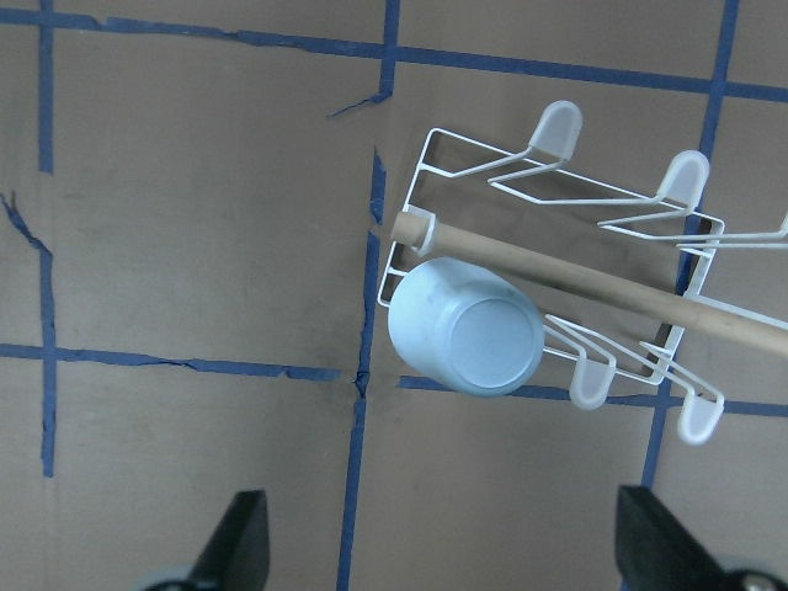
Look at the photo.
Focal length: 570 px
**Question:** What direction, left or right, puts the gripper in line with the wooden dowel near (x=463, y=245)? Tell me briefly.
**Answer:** Confirmed: right.

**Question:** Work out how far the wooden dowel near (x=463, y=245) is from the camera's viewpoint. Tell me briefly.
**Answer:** I'd say 9.9 inches.

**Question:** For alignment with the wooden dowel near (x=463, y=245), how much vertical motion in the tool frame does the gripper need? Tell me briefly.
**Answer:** That's 2.8 inches up, gripper frame.

